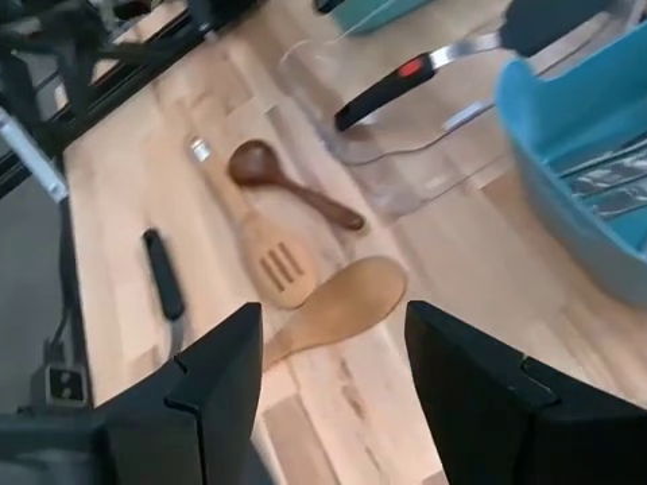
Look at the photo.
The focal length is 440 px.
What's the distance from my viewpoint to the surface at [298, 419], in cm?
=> Around 37 cm.
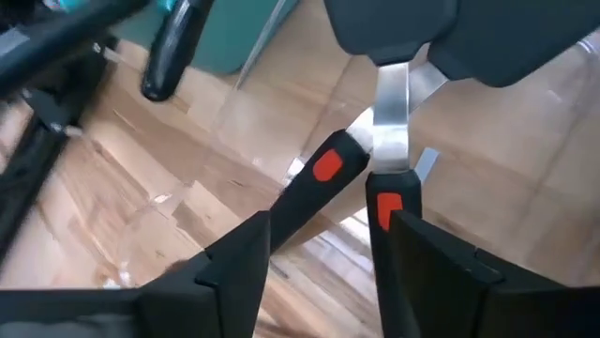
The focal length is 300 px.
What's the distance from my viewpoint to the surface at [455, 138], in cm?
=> Around 20 cm.
